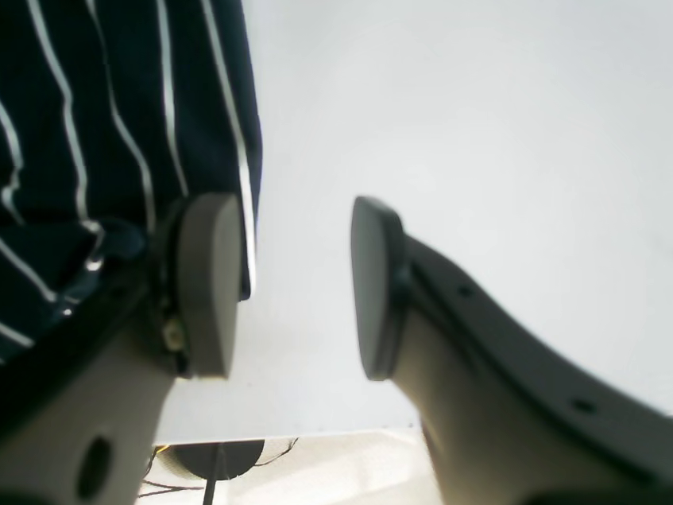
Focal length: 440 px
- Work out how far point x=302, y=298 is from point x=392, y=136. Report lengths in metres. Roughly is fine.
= 0.08
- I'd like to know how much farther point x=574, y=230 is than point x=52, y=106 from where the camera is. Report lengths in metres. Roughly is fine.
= 0.06
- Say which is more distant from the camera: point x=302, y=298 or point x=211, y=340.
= point x=302, y=298
